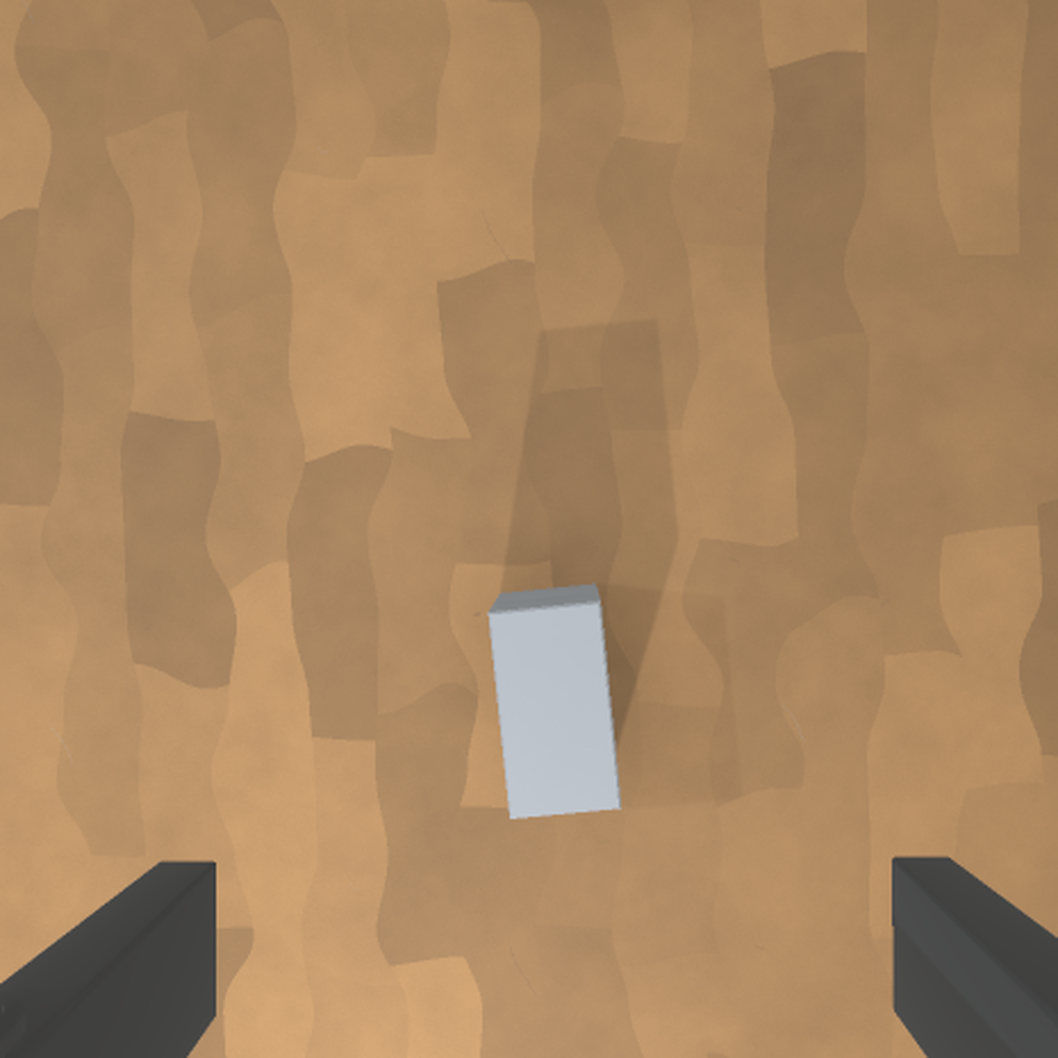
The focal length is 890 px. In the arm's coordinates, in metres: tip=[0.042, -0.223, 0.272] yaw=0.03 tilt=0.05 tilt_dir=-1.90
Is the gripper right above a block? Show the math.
Block: at (554, 701)
Spot straight below the gripper: (562, 654)
Error right in the image ≈ -0.004 m
Error up in the image ≈ -0.019 m
Image right, in the arm's axes = (cos(yaw), sin(yaw)) = (cos(0.03), sin(0.03)) = (1.000, 0.030)
Image up, in the arm's axes = (-sin(yaw), cos(yaw)) = (-0.030, 1.000)
Move = error right × image right + error up × image up = -0.004 × (1.000, 0.030) + (-0.019) × (-0.030, 1.000) = (-0.003, -0.019) m
New position = tip + move = (0.042, -0.223) + (-0.003, -0.019) = (0.039, -0.242) m
Distance to move = √((-0.003)² + (-0.019)²) = 0.019 m
Lined up (within 0.02 m)? 0.019 < 0.02, so yes
